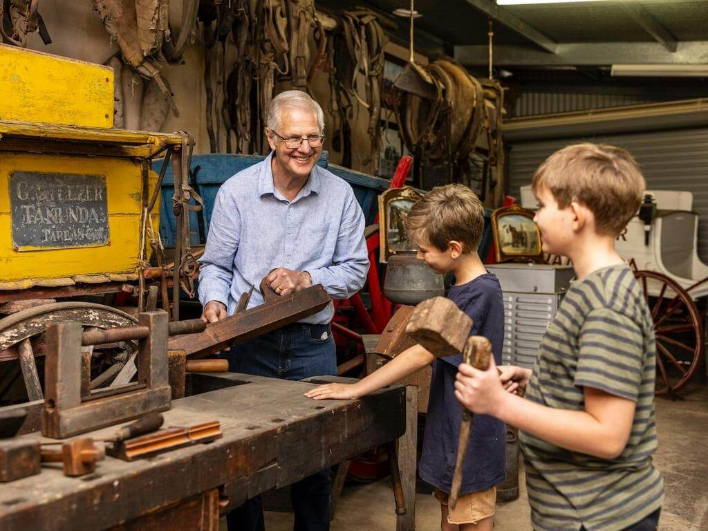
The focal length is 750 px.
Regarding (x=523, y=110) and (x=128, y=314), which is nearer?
(x=128, y=314)

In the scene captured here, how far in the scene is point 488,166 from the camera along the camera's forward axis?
8539mm

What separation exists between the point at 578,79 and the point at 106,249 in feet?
29.1

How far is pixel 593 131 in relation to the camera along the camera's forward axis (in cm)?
953

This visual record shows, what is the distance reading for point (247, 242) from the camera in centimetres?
271

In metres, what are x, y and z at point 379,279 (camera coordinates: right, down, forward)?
(0.20, 0.11, 5.70)

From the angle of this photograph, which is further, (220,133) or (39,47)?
(220,133)

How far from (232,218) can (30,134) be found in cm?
79

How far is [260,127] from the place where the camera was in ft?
18.5

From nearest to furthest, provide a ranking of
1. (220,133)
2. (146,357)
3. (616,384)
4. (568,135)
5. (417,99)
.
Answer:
(616,384) < (146,357) < (220,133) < (417,99) < (568,135)

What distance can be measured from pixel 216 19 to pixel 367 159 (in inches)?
76.9

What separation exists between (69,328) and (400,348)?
2097 millimetres

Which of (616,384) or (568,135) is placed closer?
(616,384)

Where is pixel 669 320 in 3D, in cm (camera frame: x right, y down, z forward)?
(349, 61, 826)

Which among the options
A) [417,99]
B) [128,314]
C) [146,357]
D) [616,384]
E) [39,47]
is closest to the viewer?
[616,384]

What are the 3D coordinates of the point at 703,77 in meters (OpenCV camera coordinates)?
(4.18, -2.25, 8.92)

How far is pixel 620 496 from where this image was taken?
1.46 metres

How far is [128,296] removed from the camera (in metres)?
4.06

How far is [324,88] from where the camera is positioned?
7387 millimetres

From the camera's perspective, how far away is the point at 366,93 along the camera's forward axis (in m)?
6.49

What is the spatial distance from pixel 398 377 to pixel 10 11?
9.61 ft

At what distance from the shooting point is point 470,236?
7.36 ft

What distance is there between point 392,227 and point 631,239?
3.66 meters
